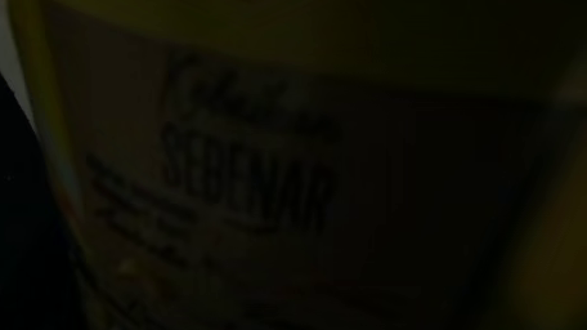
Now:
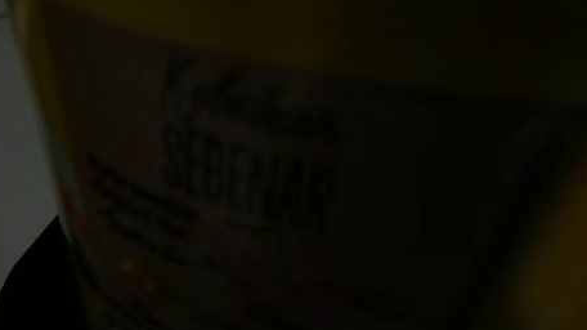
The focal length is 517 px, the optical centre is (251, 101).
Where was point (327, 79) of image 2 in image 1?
moved
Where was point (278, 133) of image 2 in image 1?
moved
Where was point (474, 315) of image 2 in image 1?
on the gripper
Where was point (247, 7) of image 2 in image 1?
moved
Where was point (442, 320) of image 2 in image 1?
on the gripper
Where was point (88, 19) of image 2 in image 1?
on the gripper
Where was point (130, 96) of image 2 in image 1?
on the gripper
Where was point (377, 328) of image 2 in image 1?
on the gripper
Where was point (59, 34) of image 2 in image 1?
on the gripper
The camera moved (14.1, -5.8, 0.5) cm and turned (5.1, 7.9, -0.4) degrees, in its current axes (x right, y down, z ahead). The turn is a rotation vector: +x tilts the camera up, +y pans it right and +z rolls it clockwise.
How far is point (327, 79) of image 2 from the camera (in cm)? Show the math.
Match in image 1: it moved, so can't triangulate
Depth by eye ≈ 5.3 cm
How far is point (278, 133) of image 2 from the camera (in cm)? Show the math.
Match in image 1: it moved, so can't triangulate
Depth by eye ≈ 5.6 cm
